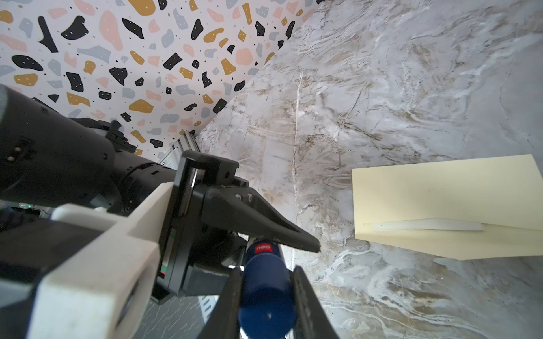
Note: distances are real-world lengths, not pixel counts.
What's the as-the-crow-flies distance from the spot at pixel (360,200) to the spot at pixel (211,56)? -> 571 mm or so.
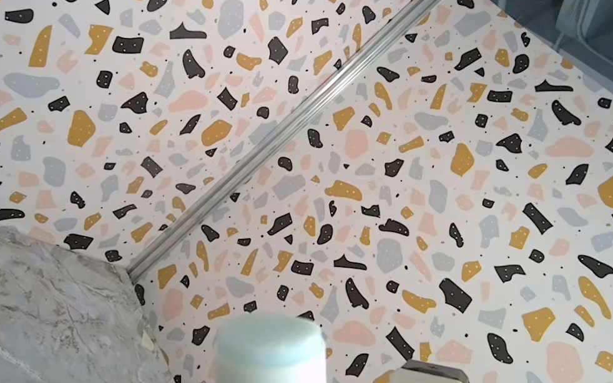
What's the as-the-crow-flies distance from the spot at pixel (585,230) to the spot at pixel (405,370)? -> 692 mm or so.
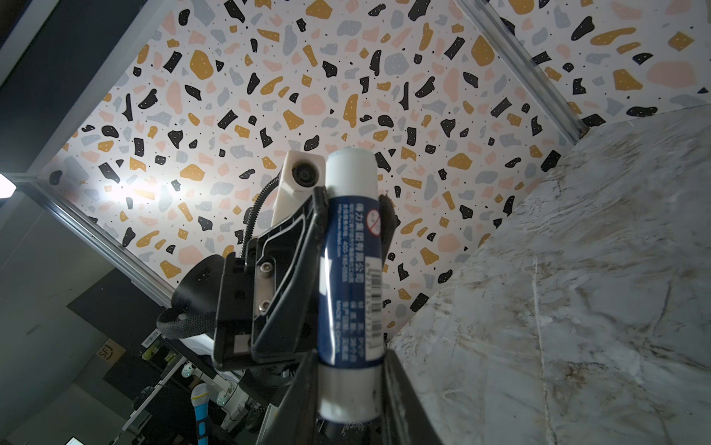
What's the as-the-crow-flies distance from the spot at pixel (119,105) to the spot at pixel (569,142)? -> 1172 mm or so.
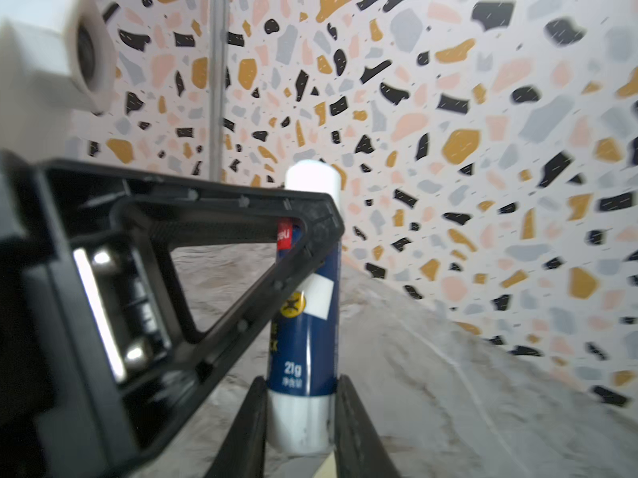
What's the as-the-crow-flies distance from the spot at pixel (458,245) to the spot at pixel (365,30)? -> 446 mm or so.
